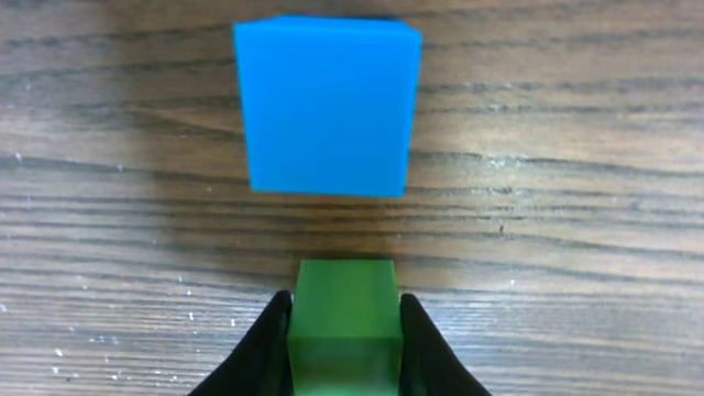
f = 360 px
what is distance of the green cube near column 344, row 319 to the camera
The depth is 0.080 meters.
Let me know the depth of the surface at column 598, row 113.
0.081 meters from the camera.
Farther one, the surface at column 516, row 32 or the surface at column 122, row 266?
The surface at column 122, row 266 is further.
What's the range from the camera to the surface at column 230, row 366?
Roughly 0.062 meters.
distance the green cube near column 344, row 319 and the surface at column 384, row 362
Looks like 0.015 meters.
